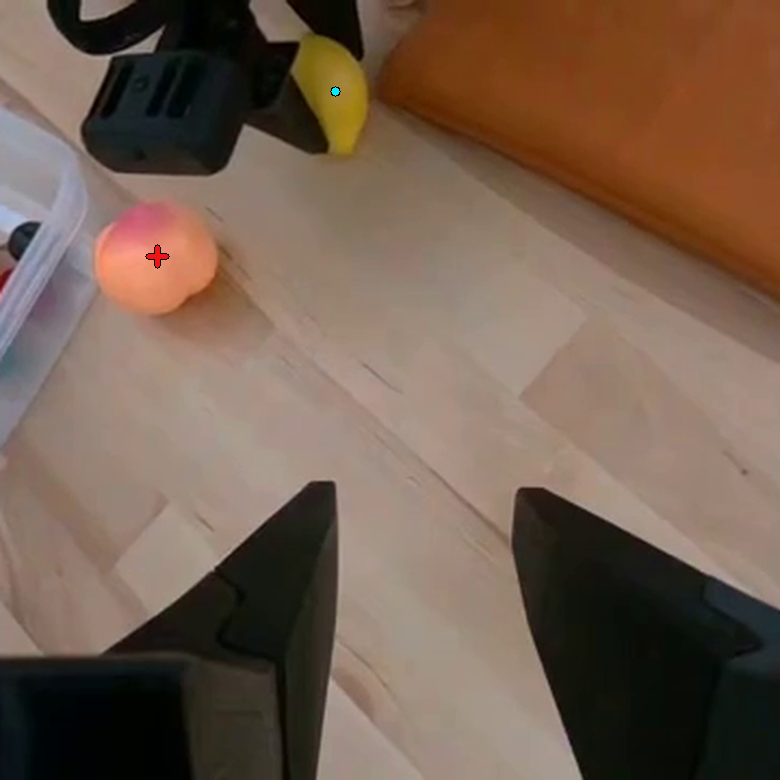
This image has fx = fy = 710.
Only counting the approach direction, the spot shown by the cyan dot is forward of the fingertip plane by 24.0 centimeters.
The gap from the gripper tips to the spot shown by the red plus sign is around 22.8 centimeters.
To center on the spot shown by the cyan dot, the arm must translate left.
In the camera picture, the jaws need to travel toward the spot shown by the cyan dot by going up.
